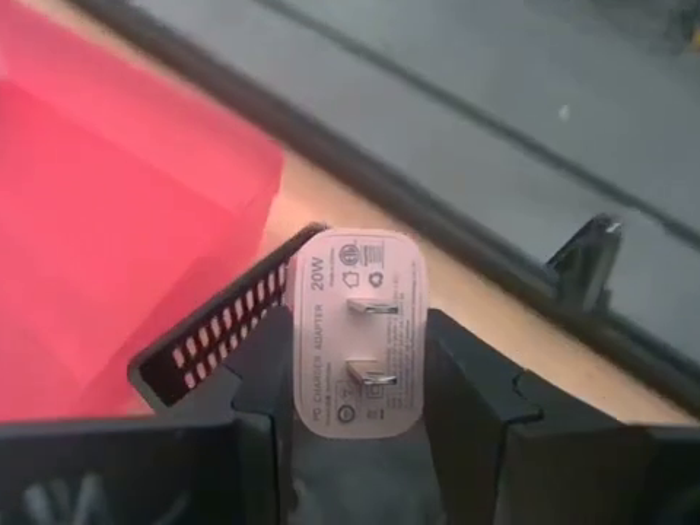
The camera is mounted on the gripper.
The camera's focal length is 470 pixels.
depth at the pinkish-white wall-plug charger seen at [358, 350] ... 3.8 inches
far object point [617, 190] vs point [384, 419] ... point [617, 190]
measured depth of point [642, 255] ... 57.5 inches
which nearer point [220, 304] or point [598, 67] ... point [220, 304]
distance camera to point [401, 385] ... 3.8 inches
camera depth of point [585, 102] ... 72.1 inches
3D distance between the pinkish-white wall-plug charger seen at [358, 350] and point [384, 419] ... 0.6 inches
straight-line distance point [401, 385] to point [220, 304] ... 4.8 inches
